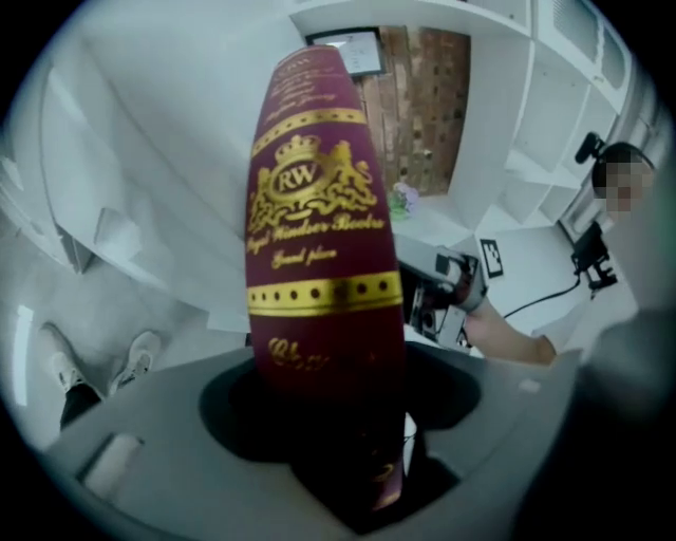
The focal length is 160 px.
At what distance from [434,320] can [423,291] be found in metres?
0.04

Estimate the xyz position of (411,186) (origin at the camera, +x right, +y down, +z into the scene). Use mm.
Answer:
(361, -408, 733)

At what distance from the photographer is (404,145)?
55.3 centimetres

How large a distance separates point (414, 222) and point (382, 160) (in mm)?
312

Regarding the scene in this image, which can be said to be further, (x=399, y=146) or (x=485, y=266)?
(x=399, y=146)

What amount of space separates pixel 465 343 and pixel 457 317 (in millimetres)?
45

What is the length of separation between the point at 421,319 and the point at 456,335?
46 millimetres

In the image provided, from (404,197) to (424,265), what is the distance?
1.735ft

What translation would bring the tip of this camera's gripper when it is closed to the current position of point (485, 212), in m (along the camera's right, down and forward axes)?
(0.541, -0.255, 0.359)

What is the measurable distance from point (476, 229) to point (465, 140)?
373 mm

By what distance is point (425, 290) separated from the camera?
0.19 meters

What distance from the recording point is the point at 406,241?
152mm

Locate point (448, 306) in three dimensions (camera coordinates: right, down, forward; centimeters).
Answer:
(12.3, 4.7, 16.0)

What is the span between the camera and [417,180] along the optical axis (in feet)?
2.29

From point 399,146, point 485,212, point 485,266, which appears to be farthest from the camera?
point 399,146

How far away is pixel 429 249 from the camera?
15.0 centimetres

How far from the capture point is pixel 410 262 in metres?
0.15

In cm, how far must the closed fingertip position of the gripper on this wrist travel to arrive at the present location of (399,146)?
75.5

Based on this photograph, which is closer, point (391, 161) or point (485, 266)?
point (485, 266)

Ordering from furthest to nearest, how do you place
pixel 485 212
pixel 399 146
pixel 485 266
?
1. pixel 399 146
2. pixel 485 212
3. pixel 485 266

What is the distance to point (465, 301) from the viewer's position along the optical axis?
14.7cm

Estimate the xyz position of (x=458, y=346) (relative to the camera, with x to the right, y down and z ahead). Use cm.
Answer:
(14.0, 9.6, 15.3)

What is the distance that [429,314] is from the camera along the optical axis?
0.17m

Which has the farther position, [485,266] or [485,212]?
[485,212]

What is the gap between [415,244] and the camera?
0.495 feet
